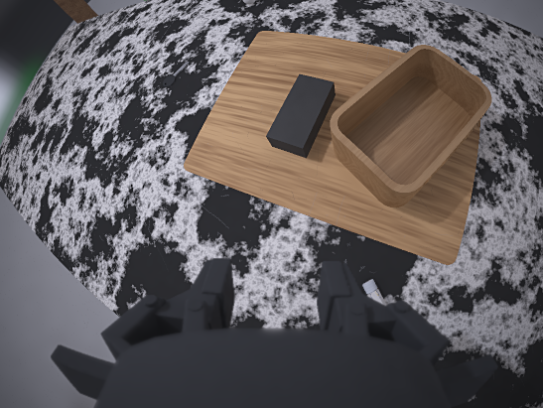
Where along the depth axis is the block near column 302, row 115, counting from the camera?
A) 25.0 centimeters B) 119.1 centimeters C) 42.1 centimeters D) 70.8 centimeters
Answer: A)
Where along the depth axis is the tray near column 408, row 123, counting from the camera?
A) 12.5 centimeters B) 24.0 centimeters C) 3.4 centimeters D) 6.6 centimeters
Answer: B)
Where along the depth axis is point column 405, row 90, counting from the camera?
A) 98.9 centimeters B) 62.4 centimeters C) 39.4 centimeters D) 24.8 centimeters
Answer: D)
